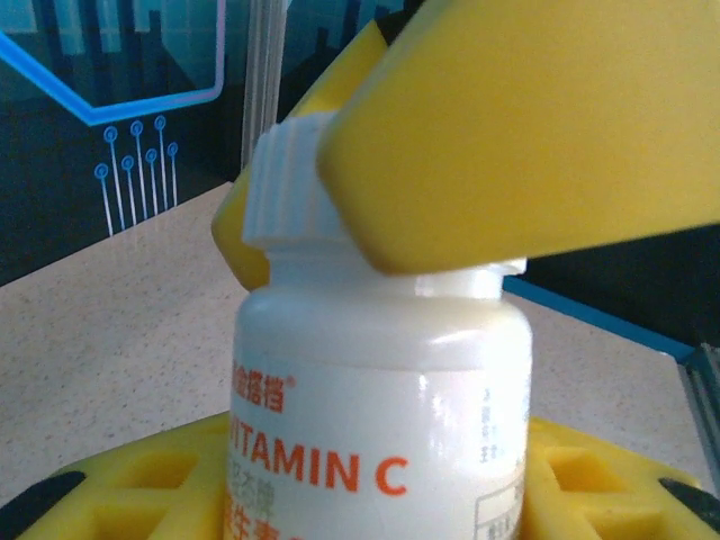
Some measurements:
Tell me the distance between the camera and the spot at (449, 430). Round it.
5 cm

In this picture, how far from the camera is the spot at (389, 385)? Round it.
5 cm

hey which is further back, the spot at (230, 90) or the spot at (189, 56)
The spot at (230, 90)

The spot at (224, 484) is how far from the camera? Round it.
6 cm

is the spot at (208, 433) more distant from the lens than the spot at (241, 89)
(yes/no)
No

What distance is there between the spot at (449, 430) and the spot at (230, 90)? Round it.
69 cm

